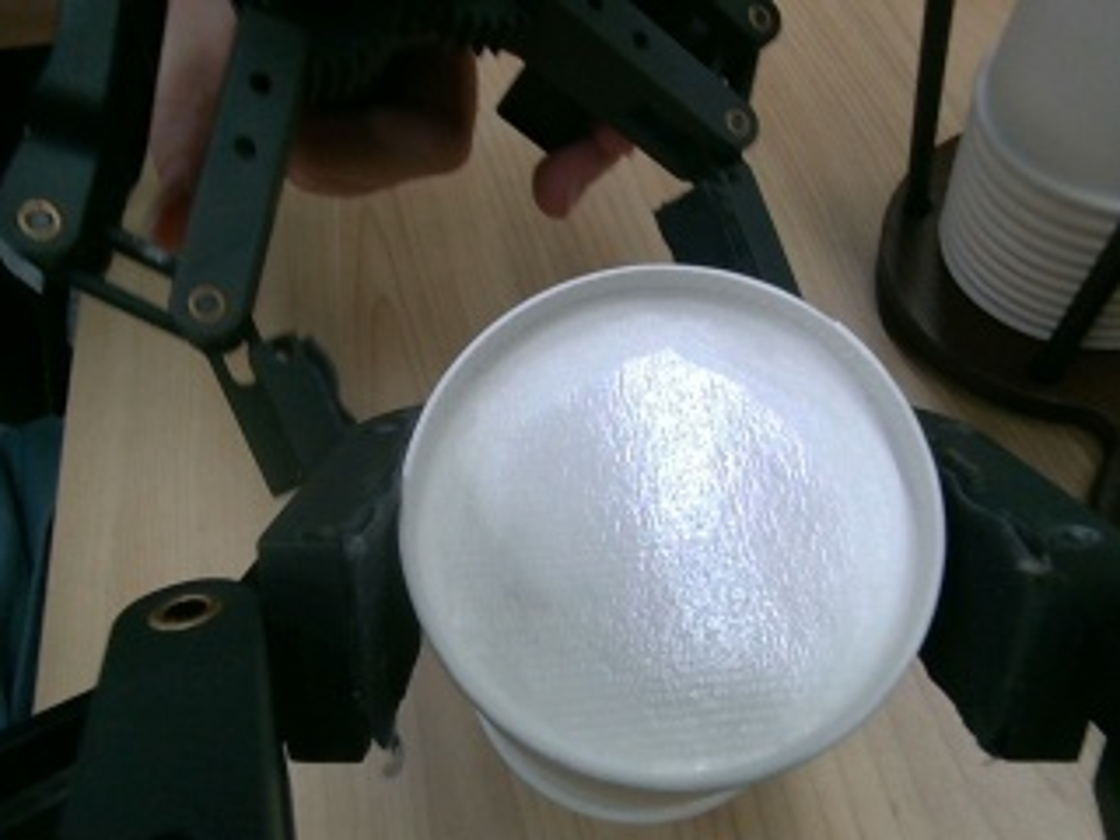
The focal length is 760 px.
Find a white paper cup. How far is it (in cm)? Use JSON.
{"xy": [673, 526], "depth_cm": 7.8}
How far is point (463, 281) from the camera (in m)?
0.267
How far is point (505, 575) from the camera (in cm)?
7.6
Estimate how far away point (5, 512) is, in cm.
26.2
